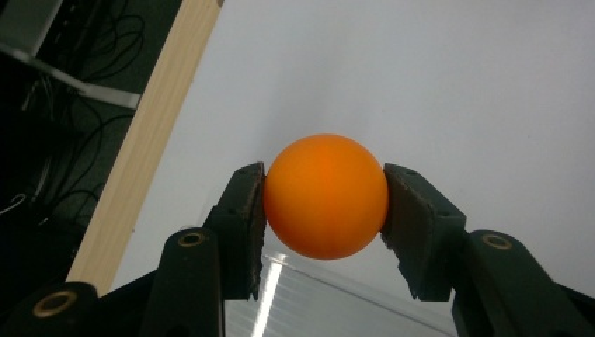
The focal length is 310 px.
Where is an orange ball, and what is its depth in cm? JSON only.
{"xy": [324, 197], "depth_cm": 7.9}
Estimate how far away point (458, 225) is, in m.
0.064
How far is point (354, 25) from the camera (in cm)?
34.8
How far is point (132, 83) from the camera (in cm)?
146.8
